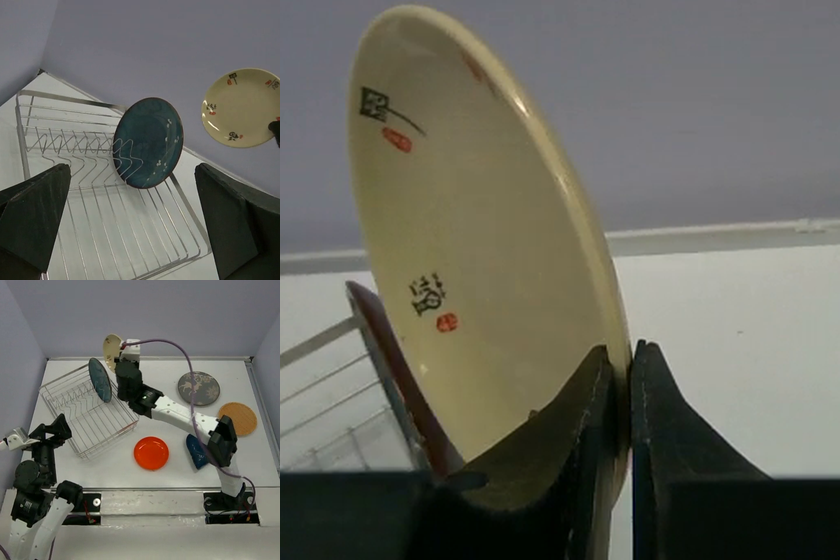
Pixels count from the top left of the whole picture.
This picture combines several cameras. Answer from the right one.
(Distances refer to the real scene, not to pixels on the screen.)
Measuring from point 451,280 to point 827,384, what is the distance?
1.173ft

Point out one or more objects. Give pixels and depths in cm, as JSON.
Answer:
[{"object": "cream plate", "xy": [473, 248], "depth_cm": 21.9}]

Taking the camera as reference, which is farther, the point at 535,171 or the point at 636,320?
the point at 636,320

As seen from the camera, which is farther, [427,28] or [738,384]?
[738,384]

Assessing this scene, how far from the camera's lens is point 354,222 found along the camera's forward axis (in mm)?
668

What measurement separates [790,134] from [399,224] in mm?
387

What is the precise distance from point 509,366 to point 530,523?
165 millimetres

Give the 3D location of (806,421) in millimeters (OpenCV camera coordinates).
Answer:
(185, 107, 467)

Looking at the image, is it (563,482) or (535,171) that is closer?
(563,482)

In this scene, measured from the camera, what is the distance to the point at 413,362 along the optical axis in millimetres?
252

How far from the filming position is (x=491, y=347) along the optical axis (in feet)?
0.755

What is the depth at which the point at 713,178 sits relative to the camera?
1.869ft

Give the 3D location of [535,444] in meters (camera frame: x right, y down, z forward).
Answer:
(-0.003, 0.023, 0.091)

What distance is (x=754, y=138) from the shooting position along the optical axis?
1.727ft

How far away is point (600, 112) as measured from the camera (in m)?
0.523

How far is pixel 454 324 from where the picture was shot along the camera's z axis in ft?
0.794

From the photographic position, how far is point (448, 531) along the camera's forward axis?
0.144ft

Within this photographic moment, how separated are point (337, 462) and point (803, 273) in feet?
1.366
